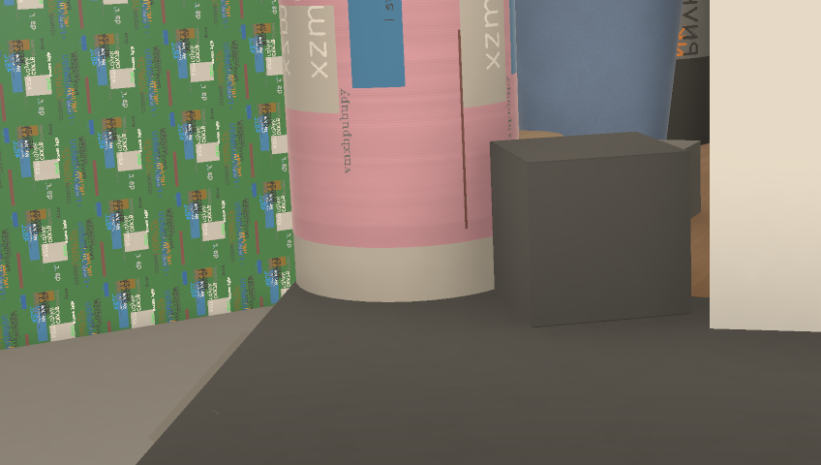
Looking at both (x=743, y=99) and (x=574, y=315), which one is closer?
(x=743, y=99)

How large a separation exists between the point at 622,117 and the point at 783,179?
0.200 meters

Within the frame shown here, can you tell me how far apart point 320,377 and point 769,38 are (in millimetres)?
129

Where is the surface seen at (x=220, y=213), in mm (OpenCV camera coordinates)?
(-557, -55, 4053)

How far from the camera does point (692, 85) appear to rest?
2.043ft

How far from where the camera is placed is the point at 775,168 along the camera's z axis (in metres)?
0.324

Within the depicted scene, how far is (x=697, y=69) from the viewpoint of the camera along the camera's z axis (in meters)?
0.623

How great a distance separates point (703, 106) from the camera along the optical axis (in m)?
0.629

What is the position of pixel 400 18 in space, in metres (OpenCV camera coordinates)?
(-0.003, -0.055, 0.358)

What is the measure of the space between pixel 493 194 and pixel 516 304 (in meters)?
0.034

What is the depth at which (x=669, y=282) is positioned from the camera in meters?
0.346

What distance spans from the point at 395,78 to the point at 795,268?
11.2 centimetres

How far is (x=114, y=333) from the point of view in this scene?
12.920ft

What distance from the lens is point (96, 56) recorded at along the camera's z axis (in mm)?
3816

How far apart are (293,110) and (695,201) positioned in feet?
0.522

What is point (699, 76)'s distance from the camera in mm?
624

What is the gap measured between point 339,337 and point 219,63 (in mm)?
3711

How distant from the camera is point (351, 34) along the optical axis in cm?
36.1

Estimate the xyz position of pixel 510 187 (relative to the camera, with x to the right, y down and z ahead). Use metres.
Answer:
(0.026, -0.011, 0.353)

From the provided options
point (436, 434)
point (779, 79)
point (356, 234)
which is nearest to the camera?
point (436, 434)

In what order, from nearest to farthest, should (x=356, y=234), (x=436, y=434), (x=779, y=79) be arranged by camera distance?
(x=436, y=434) < (x=779, y=79) < (x=356, y=234)

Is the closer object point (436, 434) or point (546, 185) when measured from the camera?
point (436, 434)
